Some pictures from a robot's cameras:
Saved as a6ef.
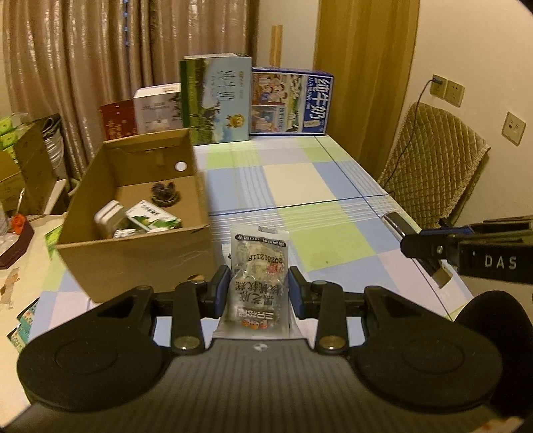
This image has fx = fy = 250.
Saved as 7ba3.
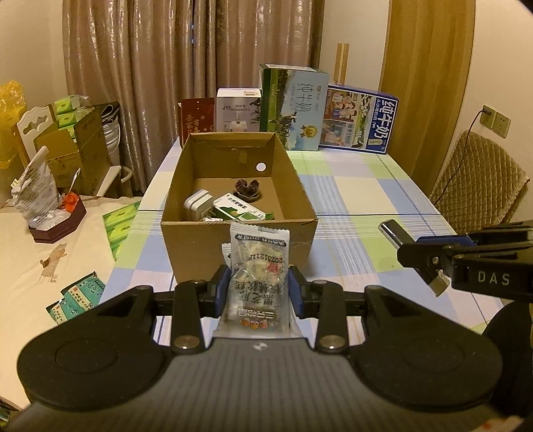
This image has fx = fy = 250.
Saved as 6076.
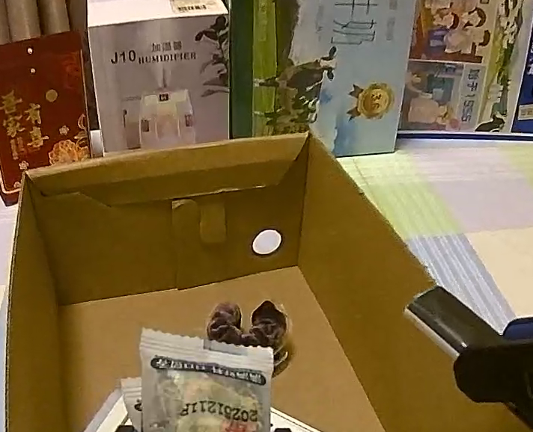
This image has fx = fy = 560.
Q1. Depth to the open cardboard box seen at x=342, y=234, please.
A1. 39.0cm

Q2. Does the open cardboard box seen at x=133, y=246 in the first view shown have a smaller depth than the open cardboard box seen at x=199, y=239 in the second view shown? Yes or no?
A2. Yes

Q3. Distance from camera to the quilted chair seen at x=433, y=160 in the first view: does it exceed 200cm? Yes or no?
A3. No

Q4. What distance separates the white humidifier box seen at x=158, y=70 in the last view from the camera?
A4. 53.3cm

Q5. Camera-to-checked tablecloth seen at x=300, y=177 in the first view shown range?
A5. 63.5cm

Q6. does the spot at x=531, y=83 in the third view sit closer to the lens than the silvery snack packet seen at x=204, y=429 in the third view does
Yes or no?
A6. No

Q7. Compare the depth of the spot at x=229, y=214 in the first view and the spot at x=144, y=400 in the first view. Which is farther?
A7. The spot at x=229, y=214 in the first view

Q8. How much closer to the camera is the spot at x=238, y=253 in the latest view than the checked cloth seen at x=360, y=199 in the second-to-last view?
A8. 15.8cm

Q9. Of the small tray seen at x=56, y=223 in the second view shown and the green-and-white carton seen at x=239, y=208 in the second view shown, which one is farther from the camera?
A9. The small tray

